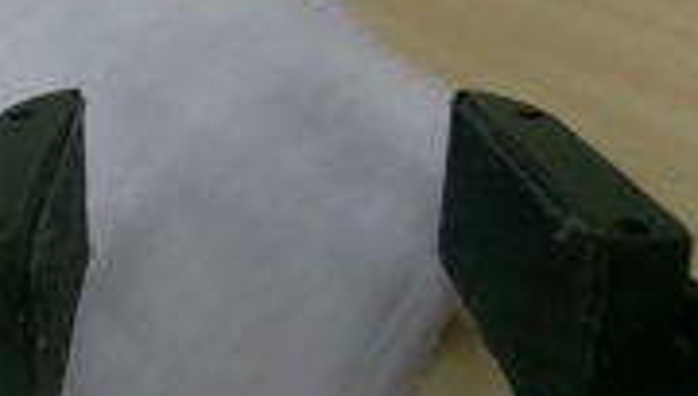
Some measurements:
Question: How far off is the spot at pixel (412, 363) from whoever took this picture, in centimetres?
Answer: Around 13.4 cm.

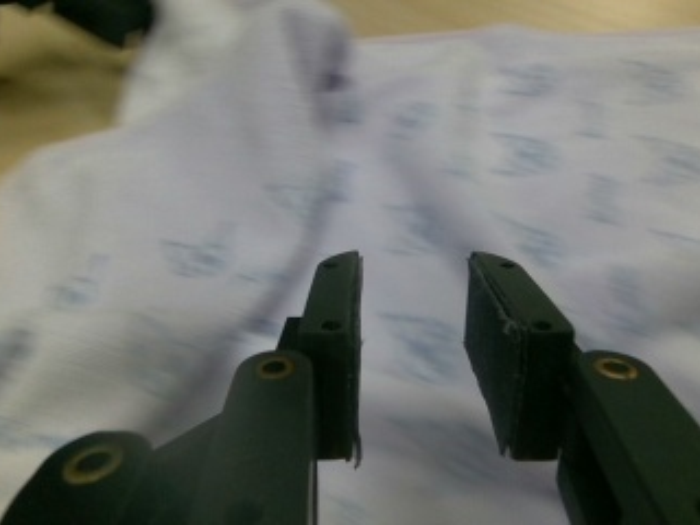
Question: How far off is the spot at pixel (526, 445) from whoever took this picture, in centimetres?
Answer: Around 7.5 cm.

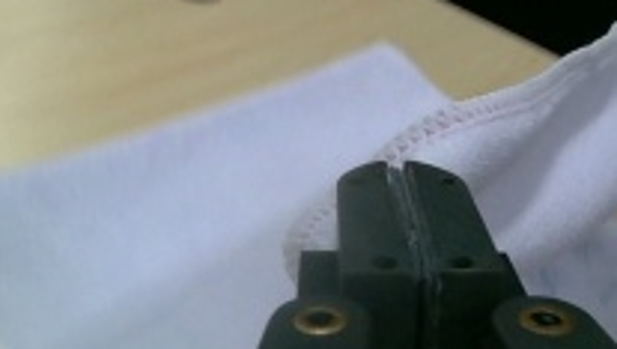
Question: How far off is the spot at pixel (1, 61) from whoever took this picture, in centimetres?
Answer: Around 45.3 cm.

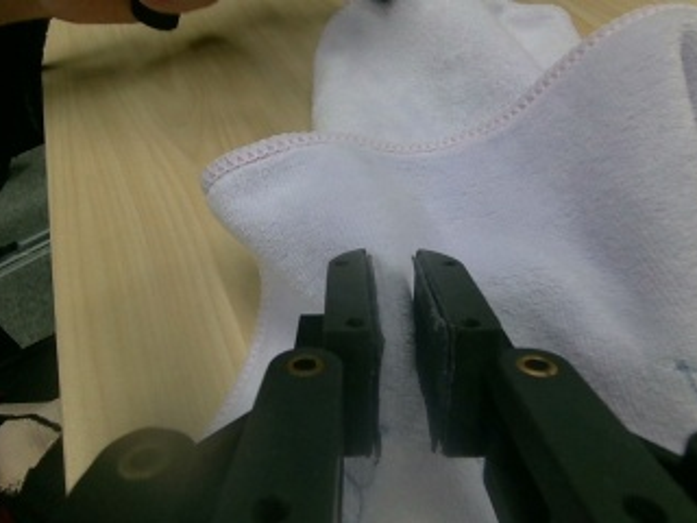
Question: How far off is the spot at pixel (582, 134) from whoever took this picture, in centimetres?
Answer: Around 13.8 cm.

